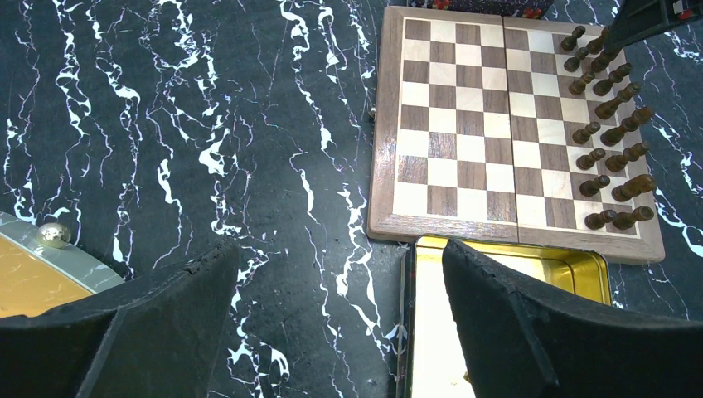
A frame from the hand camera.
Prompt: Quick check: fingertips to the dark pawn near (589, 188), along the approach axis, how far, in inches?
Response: ~6.0 inches

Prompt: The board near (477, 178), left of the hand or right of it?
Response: right

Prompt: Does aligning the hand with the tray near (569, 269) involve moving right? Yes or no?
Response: yes

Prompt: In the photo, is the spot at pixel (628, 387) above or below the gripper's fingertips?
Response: below

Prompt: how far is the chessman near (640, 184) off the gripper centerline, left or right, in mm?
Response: right: 277 millimeters

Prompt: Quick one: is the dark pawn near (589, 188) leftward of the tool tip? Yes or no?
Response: no

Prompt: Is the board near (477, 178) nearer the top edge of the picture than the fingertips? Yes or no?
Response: yes

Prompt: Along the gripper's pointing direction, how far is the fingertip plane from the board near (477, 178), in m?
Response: ~0.167 meters

